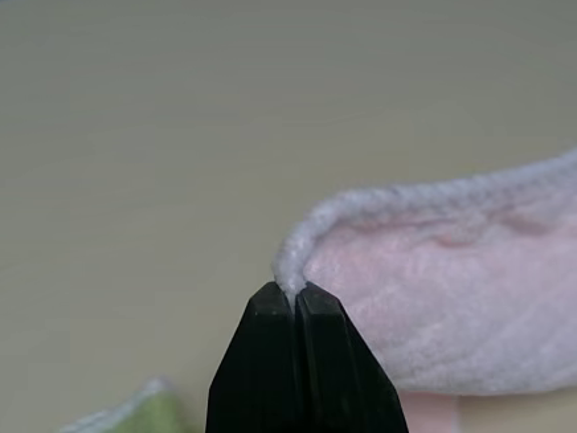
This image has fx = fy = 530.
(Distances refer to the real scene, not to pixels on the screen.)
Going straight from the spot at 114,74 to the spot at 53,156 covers 6.1 in.
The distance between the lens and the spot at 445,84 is 21.3 in.
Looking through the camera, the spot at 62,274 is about 14.6 in away.
